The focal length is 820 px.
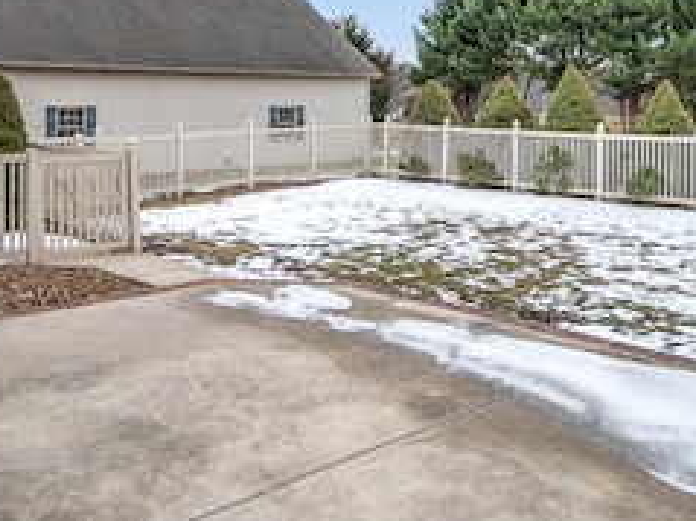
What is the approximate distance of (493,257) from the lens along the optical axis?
9.00 meters

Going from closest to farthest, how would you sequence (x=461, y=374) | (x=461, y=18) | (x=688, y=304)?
(x=461, y=374) → (x=688, y=304) → (x=461, y=18)

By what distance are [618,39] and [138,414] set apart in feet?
68.7

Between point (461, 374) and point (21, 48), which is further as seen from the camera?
point (21, 48)

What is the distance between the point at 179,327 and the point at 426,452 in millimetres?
2362

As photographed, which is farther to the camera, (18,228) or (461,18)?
(461,18)

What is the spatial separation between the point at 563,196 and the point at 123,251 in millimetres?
8953

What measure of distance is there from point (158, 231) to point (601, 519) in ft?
27.2

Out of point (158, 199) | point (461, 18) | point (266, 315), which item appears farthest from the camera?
point (461, 18)

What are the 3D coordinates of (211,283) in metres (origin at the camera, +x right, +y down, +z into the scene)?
(-1.17, 0.17, 6.88)

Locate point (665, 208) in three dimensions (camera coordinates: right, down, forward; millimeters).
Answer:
(5051, -914, 13662)

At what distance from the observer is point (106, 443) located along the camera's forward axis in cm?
356

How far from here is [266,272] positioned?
25.9 feet

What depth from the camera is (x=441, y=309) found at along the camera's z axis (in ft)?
20.6

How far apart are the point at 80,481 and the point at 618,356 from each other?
335 centimetres

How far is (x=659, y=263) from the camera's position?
29.2 feet

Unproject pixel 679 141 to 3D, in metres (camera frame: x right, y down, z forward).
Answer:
(5.30, -1.99, 13.58)

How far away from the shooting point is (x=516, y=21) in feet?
76.0

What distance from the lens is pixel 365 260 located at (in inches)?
341

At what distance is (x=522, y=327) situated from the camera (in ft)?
19.1

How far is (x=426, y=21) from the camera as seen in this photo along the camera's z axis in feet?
82.6

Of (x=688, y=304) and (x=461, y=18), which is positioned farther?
(x=461, y=18)

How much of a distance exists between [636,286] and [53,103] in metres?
12.2
